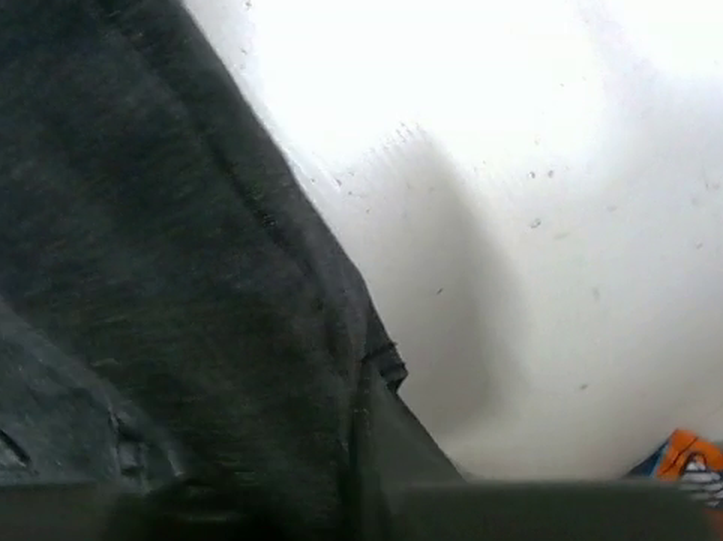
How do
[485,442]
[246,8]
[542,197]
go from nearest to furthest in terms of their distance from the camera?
[246,8]
[542,197]
[485,442]

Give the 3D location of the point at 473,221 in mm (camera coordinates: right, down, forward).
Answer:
(41, -18, 219)

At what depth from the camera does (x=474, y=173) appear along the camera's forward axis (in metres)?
0.211

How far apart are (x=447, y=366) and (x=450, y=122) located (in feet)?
0.326

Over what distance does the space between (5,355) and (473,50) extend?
174mm

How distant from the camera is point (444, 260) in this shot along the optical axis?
22.3cm

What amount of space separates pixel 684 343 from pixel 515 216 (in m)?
0.109

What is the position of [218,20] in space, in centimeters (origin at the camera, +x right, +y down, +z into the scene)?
(-4.2, -7.3, 17.8)

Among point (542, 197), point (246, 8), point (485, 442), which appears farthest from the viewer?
point (485, 442)

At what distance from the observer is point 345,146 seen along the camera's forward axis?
0.654 ft

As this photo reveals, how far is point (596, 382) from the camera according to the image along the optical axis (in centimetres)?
26.2

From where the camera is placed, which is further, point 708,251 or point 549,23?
point 708,251

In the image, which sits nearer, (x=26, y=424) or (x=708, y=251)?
(x=26, y=424)

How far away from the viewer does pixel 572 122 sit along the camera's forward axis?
20.9cm

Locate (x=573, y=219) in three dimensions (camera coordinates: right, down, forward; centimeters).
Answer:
(8.0, -1.9, 22.5)

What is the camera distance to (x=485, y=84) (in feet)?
0.651

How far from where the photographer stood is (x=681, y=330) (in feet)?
0.842

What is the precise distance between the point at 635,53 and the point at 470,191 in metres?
0.071

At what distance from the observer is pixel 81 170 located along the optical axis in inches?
5.12

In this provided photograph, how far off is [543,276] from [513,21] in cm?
9.5

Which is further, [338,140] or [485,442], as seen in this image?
[485,442]

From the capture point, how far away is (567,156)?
21.4cm

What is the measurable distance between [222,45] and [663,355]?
220 millimetres
